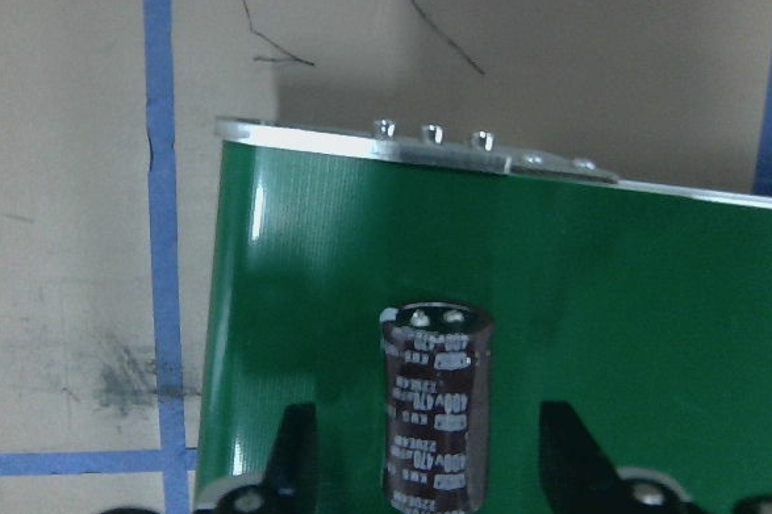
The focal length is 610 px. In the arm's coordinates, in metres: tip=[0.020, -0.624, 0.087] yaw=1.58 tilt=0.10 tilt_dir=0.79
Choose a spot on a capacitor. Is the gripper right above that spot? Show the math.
Capacitor: pixel (437, 355)
Spot straight below the gripper: (422, 423)
Error right in the picture: about 0.004 m
Error up in the picture: about 0.019 m
Picture right, in the arm's axes = (cos(yaw), sin(yaw)) = (cos(1.58), sin(1.58)) = (-0.009, 1.000)
Picture up, in the arm's axes = (-sin(yaw), cos(yaw)) = (-1.000, -0.009)
Move = error right * picture right + error up * picture up = 0.004 * (-0.009, 1.000) + 0.019 * (-1.000, -0.009) = (-0.019, 0.004) m
Target = tip + move = (0.020, -0.624) + (-0.019, 0.004) = (0.001, -0.620) m
Distance to move = sqrt((-0.019)^2 + 0.004^2) = 0.019 m
Lined up (within 0.02 m)? 0.019 < 0.02, so yes
